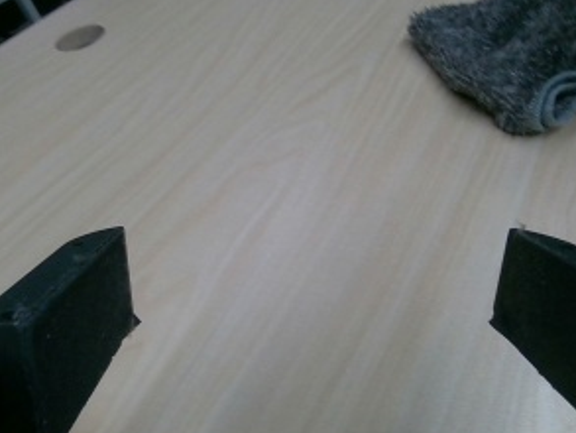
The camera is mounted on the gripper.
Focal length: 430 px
The spot at (30, 223) or the spot at (59, 28), farther from camera? Use a full sentence.
Between the spot at (59, 28) and the spot at (30, 223), the one that lies farther from the camera is the spot at (59, 28).
The spot at (242, 408) or the towel near (549, 50), farther from camera? Use a full sentence.
Between the towel near (549, 50) and the spot at (242, 408), the one that lies farther from the camera is the towel near (549, 50).
The spot at (38, 111) or the spot at (223, 241), farther from camera? Use a full sentence.
Between the spot at (223, 241) and the spot at (38, 111), the one that lies farther from the camera is the spot at (38, 111).
The spot at (254, 164) or the spot at (59, 412), farther from camera? Use a full sentence.
Between the spot at (59, 412) and the spot at (254, 164), the one that lies farther from the camera is the spot at (254, 164).
The towel near (549, 50) is how far from the spot at (59, 28), in meters? No need to be exact. Use a full sentence.
The estimated distance from the towel near (549, 50) to the spot at (59, 28) is 0.44 metres.
